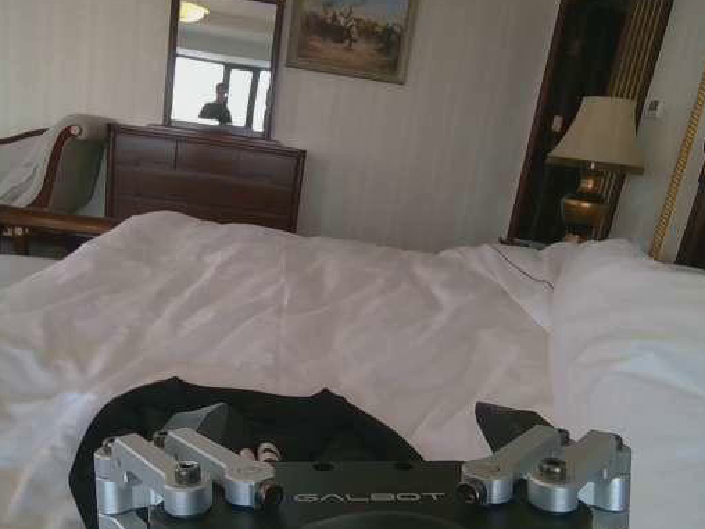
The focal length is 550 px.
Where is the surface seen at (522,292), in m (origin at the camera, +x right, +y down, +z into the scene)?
(0.435, 0.073, 1.426)

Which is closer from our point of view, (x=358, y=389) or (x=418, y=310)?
(x=358, y=389)

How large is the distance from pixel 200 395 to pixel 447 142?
3.46 metres

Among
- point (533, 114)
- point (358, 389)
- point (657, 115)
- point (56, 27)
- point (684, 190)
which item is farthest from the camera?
point (533, 114)

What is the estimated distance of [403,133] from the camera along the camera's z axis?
3760mm

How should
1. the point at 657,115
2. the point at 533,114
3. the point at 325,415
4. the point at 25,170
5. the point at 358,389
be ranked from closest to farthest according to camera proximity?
1. the point at 325,415
2. the point at 358,389
3. the point at 657,115
4. the point at 25,170
5. the point at 533,114

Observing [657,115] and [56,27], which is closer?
[657,115]

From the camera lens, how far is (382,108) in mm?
3706

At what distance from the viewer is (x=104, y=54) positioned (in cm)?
340.7

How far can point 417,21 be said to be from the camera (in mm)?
3611

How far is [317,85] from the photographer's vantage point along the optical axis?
3619 mm

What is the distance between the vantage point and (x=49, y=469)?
1.515ft

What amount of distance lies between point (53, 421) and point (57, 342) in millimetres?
200

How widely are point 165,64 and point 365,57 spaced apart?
1280 mm

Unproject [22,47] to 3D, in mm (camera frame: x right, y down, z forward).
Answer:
(-2052, -1350, 3339)

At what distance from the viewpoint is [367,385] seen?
2.434ft

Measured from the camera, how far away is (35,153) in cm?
295.3

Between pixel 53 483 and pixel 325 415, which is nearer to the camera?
pixel 53 483

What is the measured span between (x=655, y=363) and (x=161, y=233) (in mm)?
1293

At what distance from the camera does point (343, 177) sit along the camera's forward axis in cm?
377.1

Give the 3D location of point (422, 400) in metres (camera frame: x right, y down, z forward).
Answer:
(0.095, 0.185, 0.740)

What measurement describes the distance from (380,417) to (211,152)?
2788 mm

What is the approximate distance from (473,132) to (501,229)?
713mm
